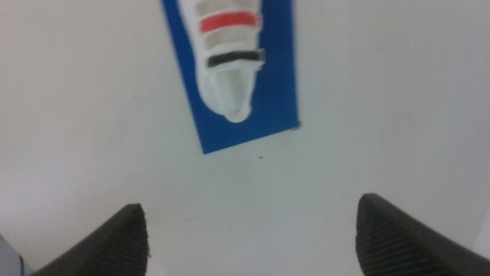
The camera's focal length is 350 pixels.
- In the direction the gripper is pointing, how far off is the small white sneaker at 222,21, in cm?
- 14.6 cm.
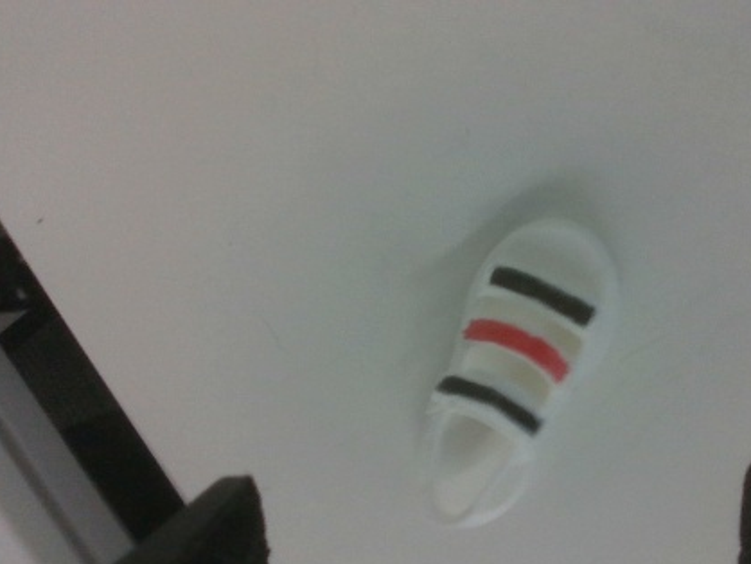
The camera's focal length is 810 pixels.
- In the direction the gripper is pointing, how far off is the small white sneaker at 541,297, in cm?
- 17.8 cm.
